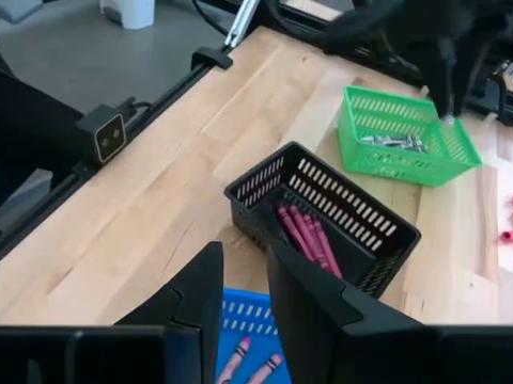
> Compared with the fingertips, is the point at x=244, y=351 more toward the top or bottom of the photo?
Bottom.
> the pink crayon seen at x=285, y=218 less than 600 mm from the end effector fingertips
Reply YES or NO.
YES.
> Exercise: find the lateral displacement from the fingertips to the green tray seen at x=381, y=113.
214 mm right.
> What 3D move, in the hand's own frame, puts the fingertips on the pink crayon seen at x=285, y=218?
61 mm right; 95 mm down; 236 mm forward.
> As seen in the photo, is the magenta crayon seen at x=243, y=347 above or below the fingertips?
Below.
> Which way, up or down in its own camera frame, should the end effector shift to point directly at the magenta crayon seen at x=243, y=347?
Down.
